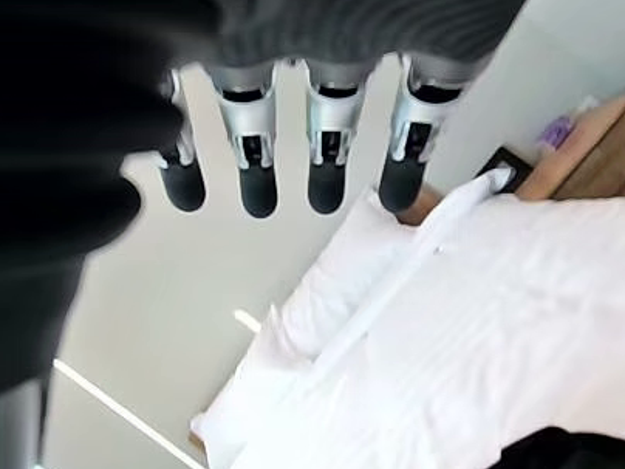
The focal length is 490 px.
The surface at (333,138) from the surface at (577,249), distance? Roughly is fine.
around 47 centimetres
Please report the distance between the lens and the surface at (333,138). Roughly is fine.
around 17 centimetres
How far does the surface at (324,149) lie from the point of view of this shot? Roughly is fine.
around 17 centimetres
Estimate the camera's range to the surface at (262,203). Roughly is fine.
around 20 centimetres
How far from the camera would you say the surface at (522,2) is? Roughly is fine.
around 9 centimetres
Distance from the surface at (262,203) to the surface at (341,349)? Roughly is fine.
around 116 centimetres
